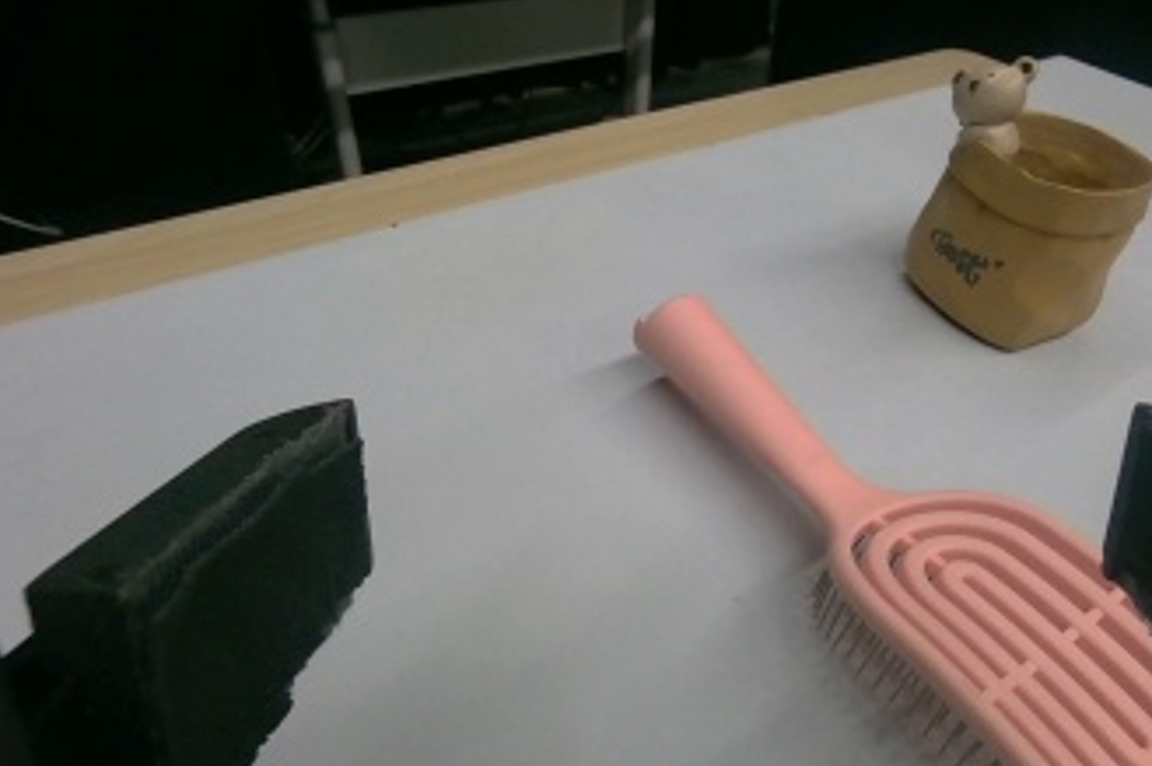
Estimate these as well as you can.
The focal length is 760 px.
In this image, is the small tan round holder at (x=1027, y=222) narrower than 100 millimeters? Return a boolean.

true

